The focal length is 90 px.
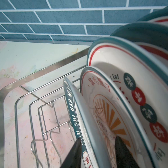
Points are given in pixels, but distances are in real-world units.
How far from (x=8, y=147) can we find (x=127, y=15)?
452 millimetres

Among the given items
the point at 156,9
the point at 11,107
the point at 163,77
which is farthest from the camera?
the point at 11,107

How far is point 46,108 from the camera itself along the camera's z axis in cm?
28.2

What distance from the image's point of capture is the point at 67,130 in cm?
24.3

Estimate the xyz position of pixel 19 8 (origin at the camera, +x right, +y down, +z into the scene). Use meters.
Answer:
(-0.197, -0.219, 0.338)

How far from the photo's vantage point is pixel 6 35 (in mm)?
474

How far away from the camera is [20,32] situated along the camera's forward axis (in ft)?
1.420

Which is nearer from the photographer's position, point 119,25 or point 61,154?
point 61,154

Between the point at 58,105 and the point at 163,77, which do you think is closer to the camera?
the point at 163,77

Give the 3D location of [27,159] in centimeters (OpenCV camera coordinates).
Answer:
(-13.5, 17.0, 24.2)

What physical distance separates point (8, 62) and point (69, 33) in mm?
248

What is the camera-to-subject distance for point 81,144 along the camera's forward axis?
0.086 m

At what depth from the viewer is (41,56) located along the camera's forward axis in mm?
368

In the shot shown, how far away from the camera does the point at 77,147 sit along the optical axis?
0.078m

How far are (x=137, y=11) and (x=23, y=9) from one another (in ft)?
1.122

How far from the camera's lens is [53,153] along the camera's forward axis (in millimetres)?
231

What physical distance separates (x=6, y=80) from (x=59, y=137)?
0.270 metres

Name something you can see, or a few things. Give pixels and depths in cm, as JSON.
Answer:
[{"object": "larger roundel plate", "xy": [142, 87], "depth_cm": 7.2}]
